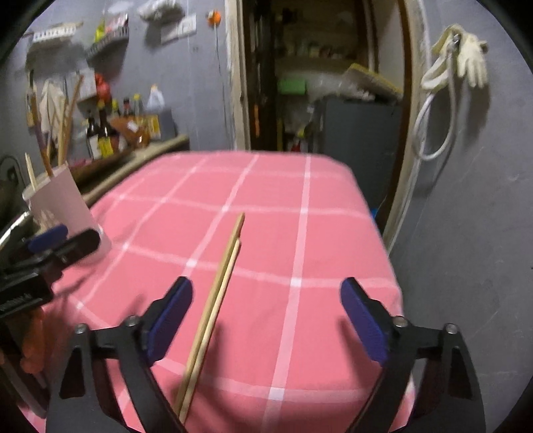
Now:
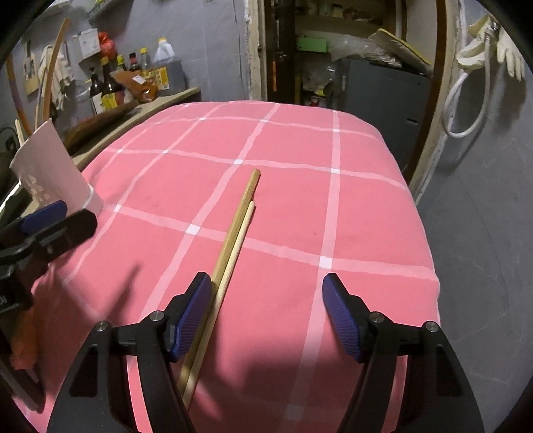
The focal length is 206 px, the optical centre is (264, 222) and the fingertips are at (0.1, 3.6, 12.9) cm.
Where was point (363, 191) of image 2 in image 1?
[328, 224]
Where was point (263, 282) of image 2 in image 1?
[247, 300]
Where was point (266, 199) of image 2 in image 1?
[249, 237]
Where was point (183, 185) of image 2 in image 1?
[181, 228]
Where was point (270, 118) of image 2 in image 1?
[251, 168]
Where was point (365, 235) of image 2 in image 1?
[329, 259]
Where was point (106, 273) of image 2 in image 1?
[117, 298]
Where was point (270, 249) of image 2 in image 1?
[252, 275]
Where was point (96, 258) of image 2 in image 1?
[108, 286]
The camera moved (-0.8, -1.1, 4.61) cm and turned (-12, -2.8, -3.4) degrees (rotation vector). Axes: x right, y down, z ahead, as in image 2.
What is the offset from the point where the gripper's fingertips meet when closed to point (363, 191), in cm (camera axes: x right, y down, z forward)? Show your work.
Same point in image 1: (328, 224)
Lens distortion: too large to triangulate
Depth ≈ 18.1 cm
Right of the camera ≈ 9.6 cm
Down from the camera ≈ -3.0 cm
From the fingertips = (right, down, depth) - fingertips = (9.6, -3.0, 18.1) - (0.1, 3.6, 12.9) = (9.5, -6.6, 5.2) cm
If I closed now, would that point be between the fingertips? no
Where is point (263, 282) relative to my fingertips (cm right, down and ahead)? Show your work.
Same point in image 1: (247, 300)
Lens distortion: too large to triangulate
Depth ≈ 13.2 cm
Right of the camera ≈ -0.1 cm
Down from the camera ≈ 4.0 cm
From the fingertips = (right, down, depth) - fingertips = (-0.1, 4.0, 13.2) - (0.1, 3.6, 12.9) = (-0.2, 0.4, 0.3) cm
If I closed now, would that point be between the fingertips? yes
